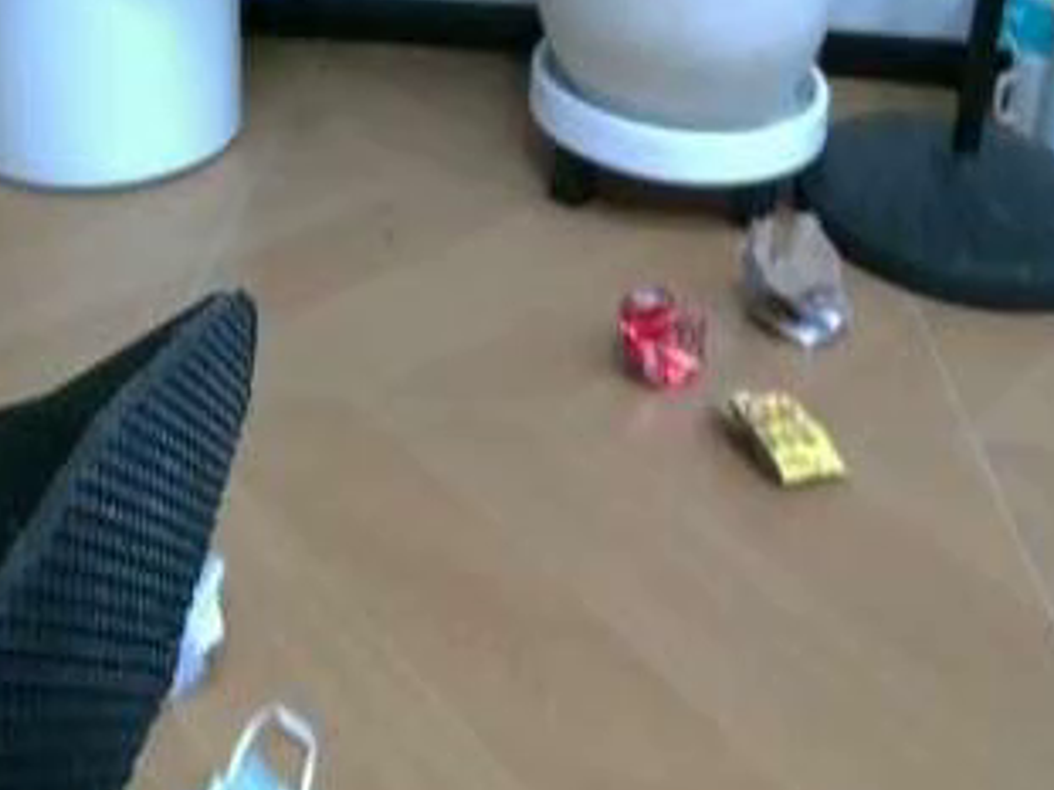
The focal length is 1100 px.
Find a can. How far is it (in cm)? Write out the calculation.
Location: (659, 340)
Endpoints: (618, 340), (703, 340)
Size in pixels = 703 - 618 = 85 px
Physical size ≈ 8.9 cm
Distance = focal length × physical size / size in pixels = 1100 × 8.9 / 85 = 115.2 cm
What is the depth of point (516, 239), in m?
1.312
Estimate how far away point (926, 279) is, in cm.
127.4
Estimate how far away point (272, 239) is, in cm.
126.3
